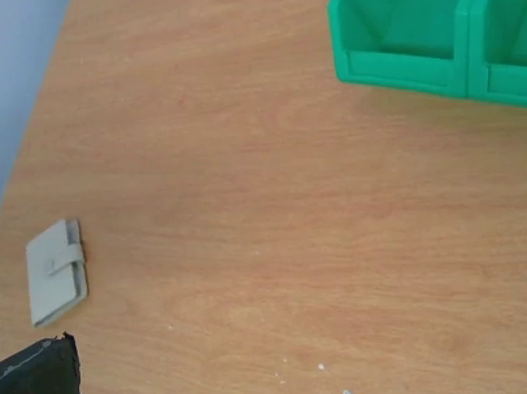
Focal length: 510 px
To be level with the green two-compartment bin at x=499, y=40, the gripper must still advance 12.4 in.
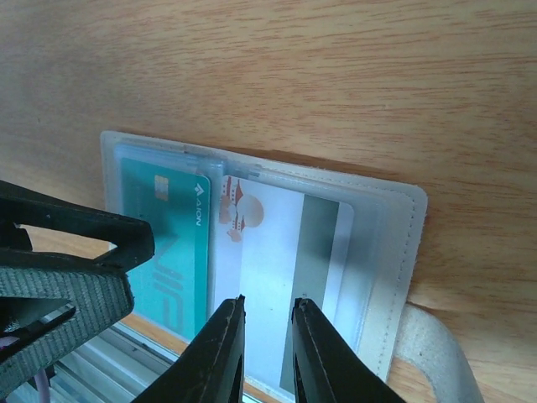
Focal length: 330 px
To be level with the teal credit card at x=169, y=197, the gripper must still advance 2.4 in.
